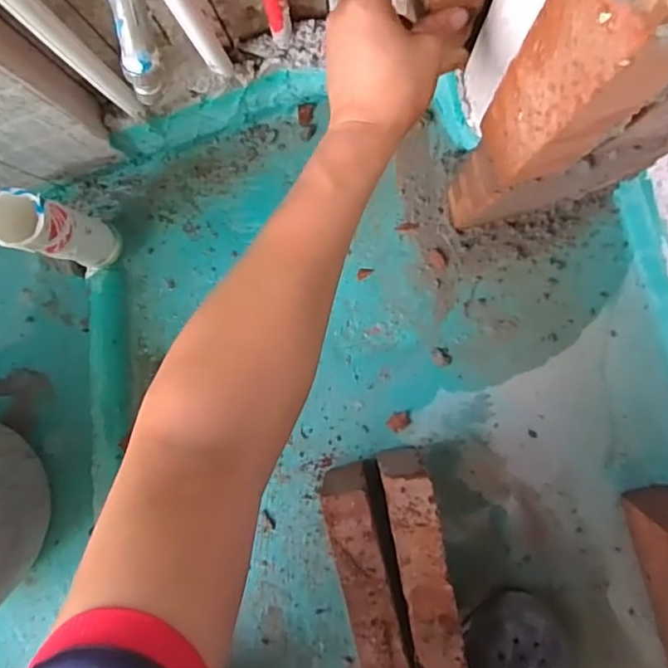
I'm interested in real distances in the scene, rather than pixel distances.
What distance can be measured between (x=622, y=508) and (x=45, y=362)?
0.679m

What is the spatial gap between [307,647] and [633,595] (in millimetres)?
357

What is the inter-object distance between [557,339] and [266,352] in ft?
1.451

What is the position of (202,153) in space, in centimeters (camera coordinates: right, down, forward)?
(-15.6, -21.4, 67.5)

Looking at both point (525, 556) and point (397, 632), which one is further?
point (525, 556)

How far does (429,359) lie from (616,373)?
0.196 metres

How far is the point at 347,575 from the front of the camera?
57.8 centimetres

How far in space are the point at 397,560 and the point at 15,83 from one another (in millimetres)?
531

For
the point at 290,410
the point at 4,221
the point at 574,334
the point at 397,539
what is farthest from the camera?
the point at 574,334

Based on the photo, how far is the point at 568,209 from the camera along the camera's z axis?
2.134 ft

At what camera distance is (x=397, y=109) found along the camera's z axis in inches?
14.80

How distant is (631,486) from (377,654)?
0.321 meters

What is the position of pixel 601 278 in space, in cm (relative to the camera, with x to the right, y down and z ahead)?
(28.8, -6.2, 65.6)

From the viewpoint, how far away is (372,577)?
576 millimetres

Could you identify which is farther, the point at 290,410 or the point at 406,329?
the point at 406,329

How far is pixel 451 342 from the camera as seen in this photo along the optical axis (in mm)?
669

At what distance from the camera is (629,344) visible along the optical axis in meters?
0.652

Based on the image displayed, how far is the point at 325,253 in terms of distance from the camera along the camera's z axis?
1.151 ft

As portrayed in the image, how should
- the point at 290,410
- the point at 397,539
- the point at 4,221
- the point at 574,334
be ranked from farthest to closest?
the point at 574,334 → the point at 397,539 → the point at 4,221 → the point at 290,410

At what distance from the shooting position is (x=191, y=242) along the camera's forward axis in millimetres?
680

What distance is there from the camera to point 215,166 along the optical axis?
0.677m

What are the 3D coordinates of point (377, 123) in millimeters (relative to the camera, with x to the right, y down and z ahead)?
(28, -136, 373)
